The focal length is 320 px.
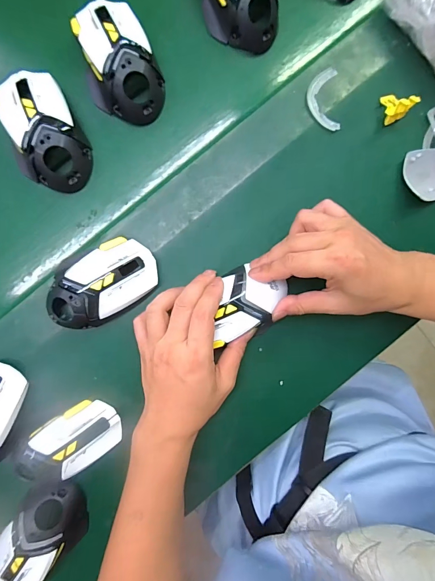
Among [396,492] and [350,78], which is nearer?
[396,492]

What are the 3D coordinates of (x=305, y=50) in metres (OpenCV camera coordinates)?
(0.096, -0.262, 0.349)

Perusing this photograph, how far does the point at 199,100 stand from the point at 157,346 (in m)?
0.27

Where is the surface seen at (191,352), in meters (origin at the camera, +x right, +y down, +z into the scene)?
(-0.024, 0.057, 0.291)

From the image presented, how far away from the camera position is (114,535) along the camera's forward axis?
30.9 cm

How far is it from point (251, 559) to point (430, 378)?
1.04m

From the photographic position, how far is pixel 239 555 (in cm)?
31.0

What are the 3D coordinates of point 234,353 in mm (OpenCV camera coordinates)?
(17, 66, 331)

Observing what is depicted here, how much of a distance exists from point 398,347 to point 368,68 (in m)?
0.97

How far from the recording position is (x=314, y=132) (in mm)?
349

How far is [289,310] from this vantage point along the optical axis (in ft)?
1.07

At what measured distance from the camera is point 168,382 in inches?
11.76

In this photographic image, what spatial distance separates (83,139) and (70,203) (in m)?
0.07

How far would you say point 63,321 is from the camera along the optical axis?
0.33 m

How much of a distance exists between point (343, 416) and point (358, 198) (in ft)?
0.83

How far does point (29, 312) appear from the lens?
342mm

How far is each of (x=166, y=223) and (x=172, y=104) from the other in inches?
5.21

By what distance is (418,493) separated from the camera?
262 millimetres

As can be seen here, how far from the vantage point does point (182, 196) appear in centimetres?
34.3

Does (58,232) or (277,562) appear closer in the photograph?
(277,562)

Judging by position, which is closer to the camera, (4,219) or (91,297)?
(91,297)
